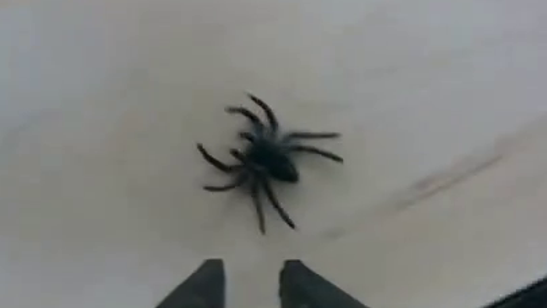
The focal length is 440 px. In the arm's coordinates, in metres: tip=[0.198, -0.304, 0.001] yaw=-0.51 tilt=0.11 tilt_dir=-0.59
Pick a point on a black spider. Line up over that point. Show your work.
Black spider: at (265, 164)
Going straight down, the gripper lands at: (246, 256)
Gap right in the picture ≈ 0.004 m
Gap up in the picture ≈ 0.026 m
Picture right, in the arm's axes = (cos(yaw), sin(yaw)) = (cos(-0.51), sin(-0.51)) = (0.873, -0.488)
Picture up, in the arm's axes = (-sin(yaw), cos(yaw)) = (0.488, 0.873)
Move = gap right × picture right + gap up × picture up = 0.004 × (0.873, -0.488) + 0.026 × (0.488, 0.873) = (0.016, 0.021) m
Goal = tip + move = (0.198, -0.304) + (0.016, 0.021) = (0.214, -0.283) m
Distance to move = √(0.016² + 0.021²) = 0.026 m
Lined up before the move (within 0.02 m)? 0.026 ≥ 0.02, so no
